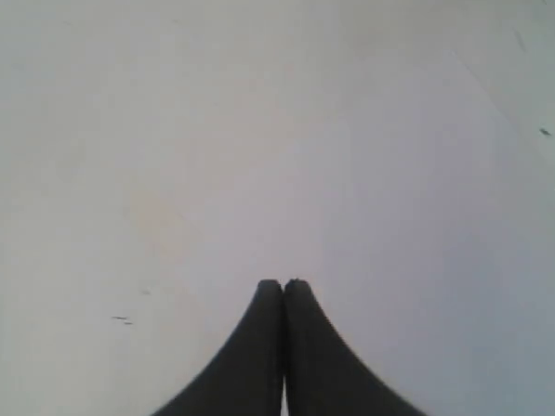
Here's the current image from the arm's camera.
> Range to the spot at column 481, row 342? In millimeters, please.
254 mm
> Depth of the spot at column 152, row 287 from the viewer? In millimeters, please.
232 mm
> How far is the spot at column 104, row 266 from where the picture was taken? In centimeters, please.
23.1 cm
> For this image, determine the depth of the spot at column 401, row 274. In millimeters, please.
253 mm
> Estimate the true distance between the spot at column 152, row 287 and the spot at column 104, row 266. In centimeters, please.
2.6 cm
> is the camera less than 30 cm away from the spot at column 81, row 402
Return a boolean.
true
